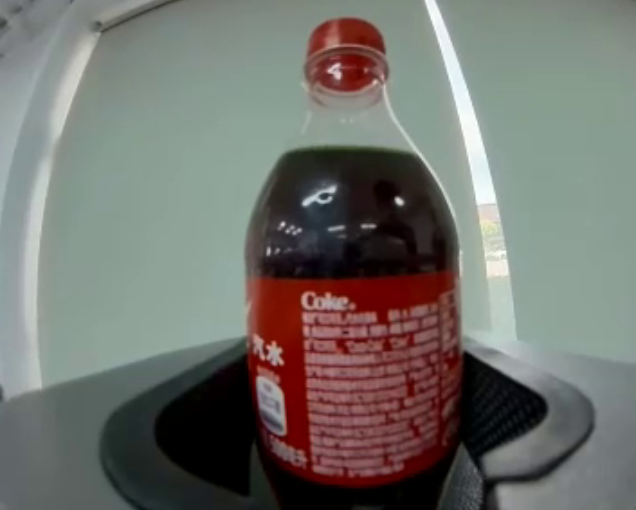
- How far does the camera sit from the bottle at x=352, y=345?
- approximately 7.5 cm
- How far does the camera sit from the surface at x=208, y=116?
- approximately 87.5 cm
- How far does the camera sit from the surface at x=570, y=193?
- approximately 64.2 cm
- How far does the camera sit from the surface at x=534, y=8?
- approximately 67.1 cm
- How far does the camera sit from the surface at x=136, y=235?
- approximately 88.8 cm
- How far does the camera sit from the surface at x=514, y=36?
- approximately 69.0 cm
